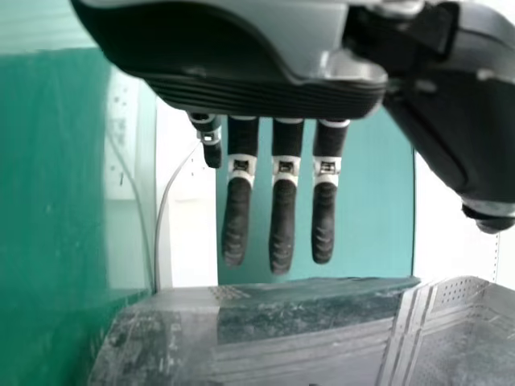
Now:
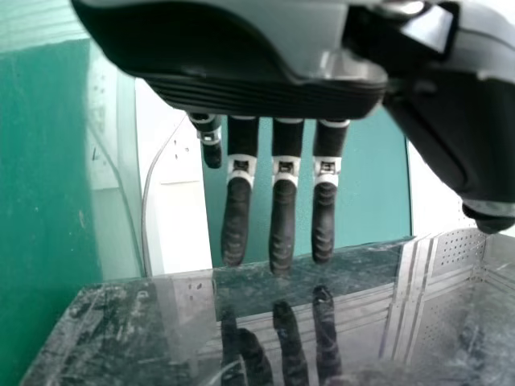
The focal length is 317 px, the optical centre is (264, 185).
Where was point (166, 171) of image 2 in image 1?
[182, 188]
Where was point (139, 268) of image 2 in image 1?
[151, 282]
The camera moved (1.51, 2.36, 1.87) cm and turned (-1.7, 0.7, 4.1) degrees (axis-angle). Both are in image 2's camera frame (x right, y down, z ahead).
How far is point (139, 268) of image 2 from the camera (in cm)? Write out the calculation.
Match in image 1: (151, 282)
Lens distortion: too large to triangulate
Depth ≈ 42.7 cm
